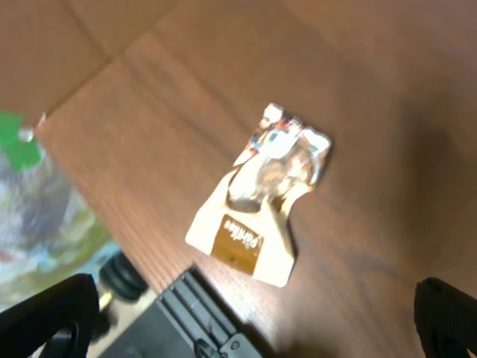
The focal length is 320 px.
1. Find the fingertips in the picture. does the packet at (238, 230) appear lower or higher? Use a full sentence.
In the picture, the packet at (238, 230) appears higher than the fingertips.
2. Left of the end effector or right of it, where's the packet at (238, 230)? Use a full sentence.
To bring the tool in line with the packet at (238, 230), nudge it left.
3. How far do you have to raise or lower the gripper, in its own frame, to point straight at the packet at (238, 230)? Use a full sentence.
The TCP, moving up or down in the gripper's frame to center on the packet at (238, 230), needs to go 17.5 centimeters down.
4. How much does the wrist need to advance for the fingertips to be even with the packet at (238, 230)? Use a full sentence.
Projected onto the approach axis, the distance from the fingertips to the packet at (238, 230) comes to 28.2 centimeters.
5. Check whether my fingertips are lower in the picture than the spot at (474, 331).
No.
